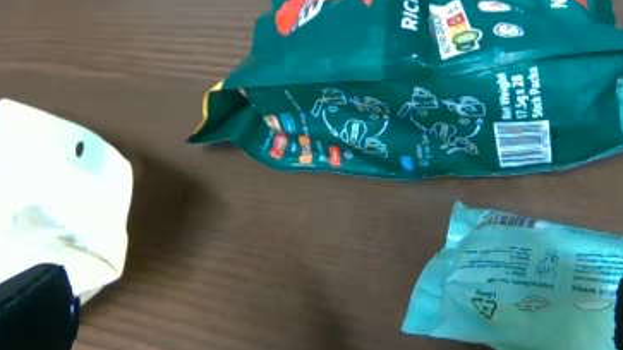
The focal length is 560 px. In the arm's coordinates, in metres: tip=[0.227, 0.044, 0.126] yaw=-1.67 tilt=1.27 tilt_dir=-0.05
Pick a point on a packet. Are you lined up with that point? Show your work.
Packet: pixel (445, 62)
Going straight down, the gripper lands: below the picture
Gap right in the picture ~ 0.034 m
Gap up in the picture ~ 0.133 m
Picture right, in the arm's axes = (cos(yaw), sin(yaw)) = (cos(-1.67), sin(-1.67)) = (-0.099, -0.995)
Picture up, in the arm's axes = (-sin(yaw), cos(yaw)) = (0.995, -0.099)
Move = gap right * picture right + gap up * picture up = 0.034 * (-0.099, -0.995) + 0.133 * (0.995, -0.099) = (0.129, -0.047) m
Target = tip + move = (0.227, 0.044) + (0.129, -0.047) = (0.356, -0.003) m
Distance to move = sqrt(0.129**2 + (-0.047)**2) = 0.137 m
Lined up (within 0.02 m)? 0.137 >= 0.02, so no
